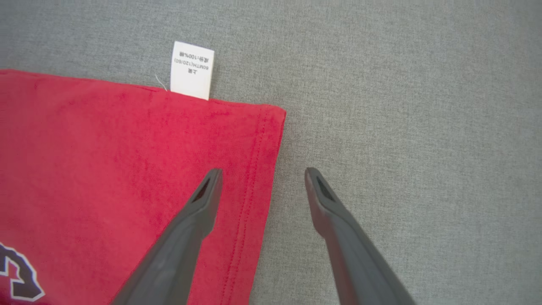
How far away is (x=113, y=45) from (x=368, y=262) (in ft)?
0.682

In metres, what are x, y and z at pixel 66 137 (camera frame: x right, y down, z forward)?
(-0.137, -0.009, 0.133)

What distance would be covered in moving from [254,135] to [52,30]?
182mm

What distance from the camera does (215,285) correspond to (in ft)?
0.433

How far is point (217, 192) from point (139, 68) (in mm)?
120

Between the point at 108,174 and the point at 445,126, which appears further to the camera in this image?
the point at 445,126

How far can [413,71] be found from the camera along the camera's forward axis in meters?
0.166

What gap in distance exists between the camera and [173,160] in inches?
5.45

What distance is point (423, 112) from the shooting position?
0.161 m

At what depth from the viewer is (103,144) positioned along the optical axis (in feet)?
0.443

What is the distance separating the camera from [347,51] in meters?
0.164

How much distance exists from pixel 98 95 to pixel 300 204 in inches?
6.19

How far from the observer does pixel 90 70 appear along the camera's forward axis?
14.8 cm

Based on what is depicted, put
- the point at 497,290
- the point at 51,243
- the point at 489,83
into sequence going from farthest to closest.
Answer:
the point at 489,83
the point at 497,290
the point at 51,243

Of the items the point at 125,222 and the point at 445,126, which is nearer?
the point at 125,222

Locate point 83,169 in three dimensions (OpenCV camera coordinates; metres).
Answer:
(-0.123, 0.012, 0.132)

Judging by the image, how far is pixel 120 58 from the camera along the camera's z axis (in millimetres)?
151
